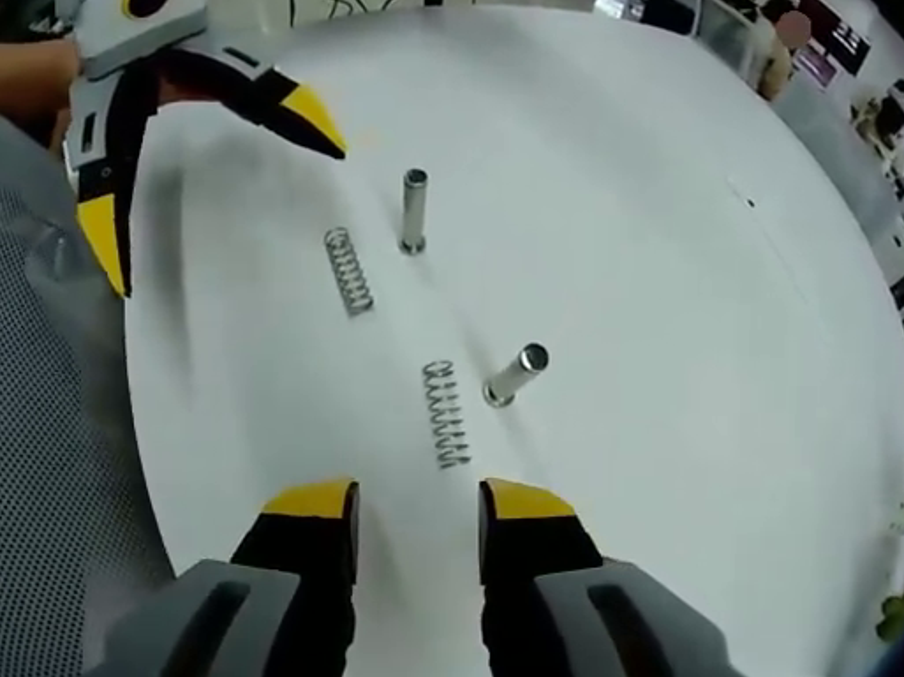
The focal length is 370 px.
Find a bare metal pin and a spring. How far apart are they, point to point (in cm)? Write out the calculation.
Bare metal pin: at (413, 240), depth ≈ 21.2 cm
Spring: at (439, 381), depth ≈ 18.7 cm
Offset in the image plane ≈ 7.8 cm
Depth offset = 21.2 - 18.7 = 2.5 cm
Distance = √(offset in the image plane² + depth offset²) = √(7.8² + 2.5²) = 8.2 cm
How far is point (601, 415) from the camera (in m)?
0.179
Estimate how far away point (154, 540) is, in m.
0.164
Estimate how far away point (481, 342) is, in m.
0.196
